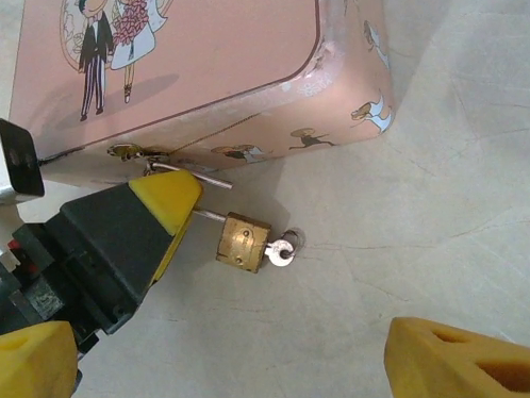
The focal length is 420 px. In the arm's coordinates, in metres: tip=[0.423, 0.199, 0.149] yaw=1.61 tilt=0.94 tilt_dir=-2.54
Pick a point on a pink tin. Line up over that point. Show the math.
Pink tin: at (208, 35)
Spot straight below the gripper: (396, 323)
Gap right in the image ~ -0.041 m
Gap up in the image ~ 0.125 m
Image right, in the arm's axes = (cos(yaw), sin(yaw)) = (cos(1.61), sin(1.61)) = (-0.039, 0.999)
Image up, in the arm's axes = (-sin(yaw), cos(yaw)) = (-0.999, -0.039)
Move = gap right * image right + gap up * image up = -0.041 * (-0.039, 0.999) + 0.125 * (-0.999, -0.039) = (-0.123, -0.046) m
New position = tip + move = (0.423, 0.199) + (-0.123, -0.046) = (0.300, 0.153) m
Length of the move = sqrt((-0.123)**2 + (-0.046)**2) = 0.131 m
Lined up before moving (within 0.02 m)? 0.131 >= 0.02, so no
